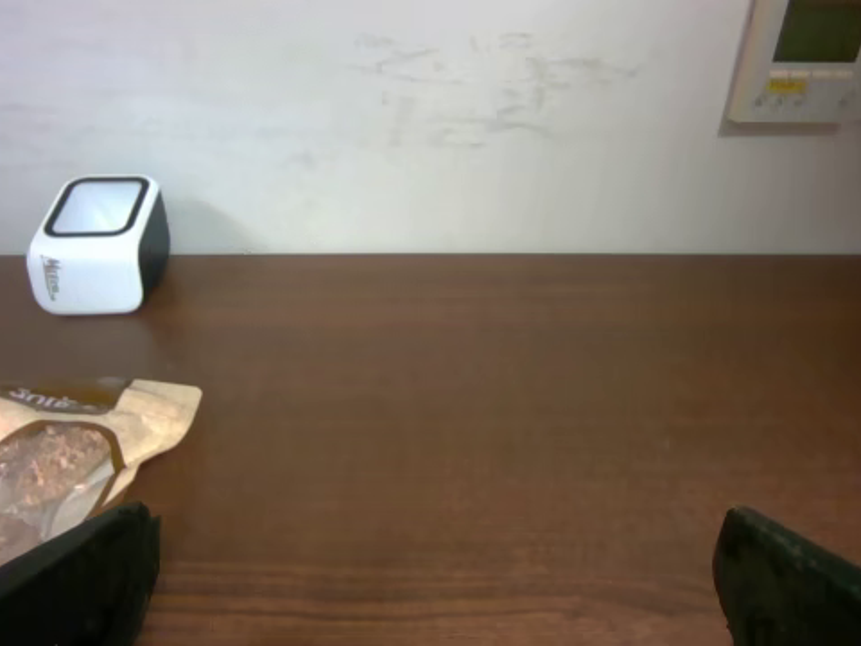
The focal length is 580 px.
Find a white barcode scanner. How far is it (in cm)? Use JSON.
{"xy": [99, 250], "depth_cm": 48.1}
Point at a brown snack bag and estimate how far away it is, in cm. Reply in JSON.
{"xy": [18, 454], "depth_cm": 29.9}
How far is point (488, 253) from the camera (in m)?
0.652
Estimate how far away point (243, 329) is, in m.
0.488
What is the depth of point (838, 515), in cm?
32.3
